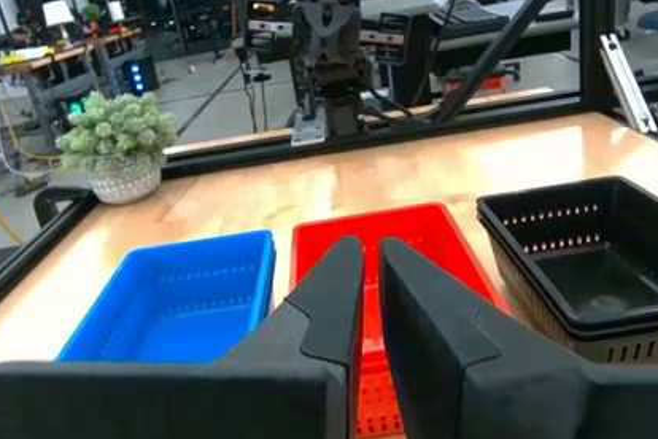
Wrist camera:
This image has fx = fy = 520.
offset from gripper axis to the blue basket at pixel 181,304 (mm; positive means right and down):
-119, +178
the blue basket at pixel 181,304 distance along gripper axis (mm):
249
